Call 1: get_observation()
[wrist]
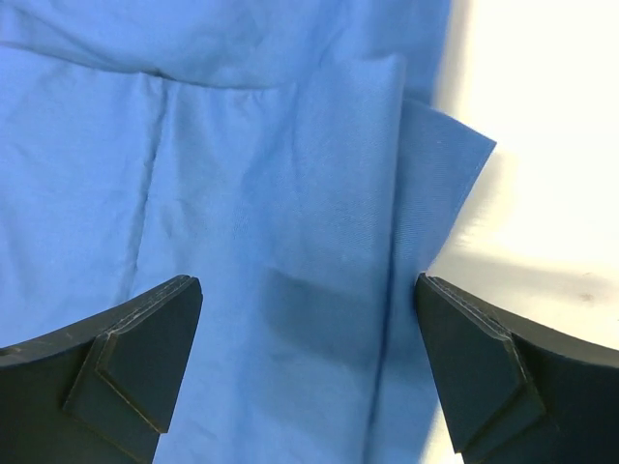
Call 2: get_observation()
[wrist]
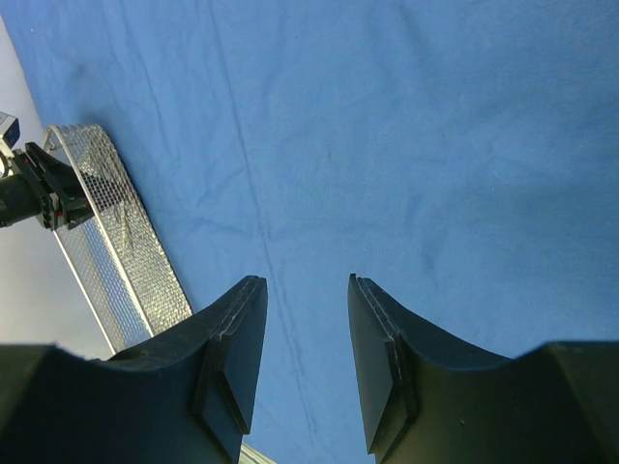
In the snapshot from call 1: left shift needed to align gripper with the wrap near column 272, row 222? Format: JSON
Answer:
{"value": true}
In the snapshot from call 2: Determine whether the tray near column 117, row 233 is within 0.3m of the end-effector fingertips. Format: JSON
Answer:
{"value": false}
